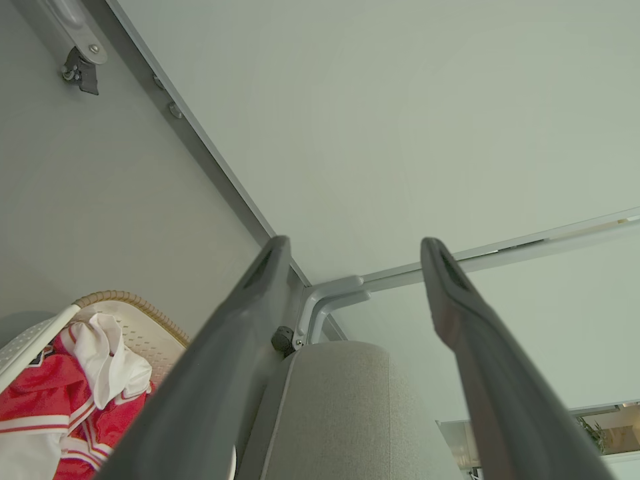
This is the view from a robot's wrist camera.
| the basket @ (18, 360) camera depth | 281 millimetres |
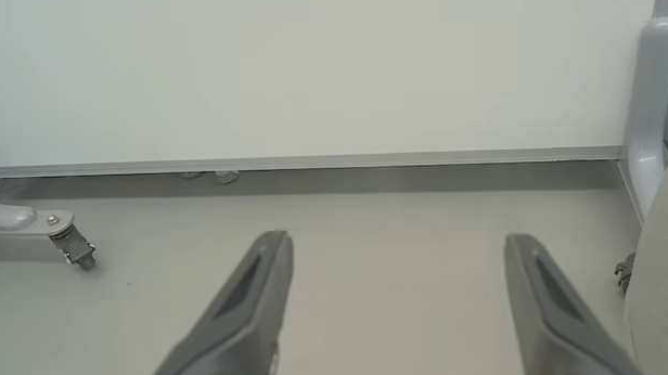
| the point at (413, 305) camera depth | 588 millimetres |
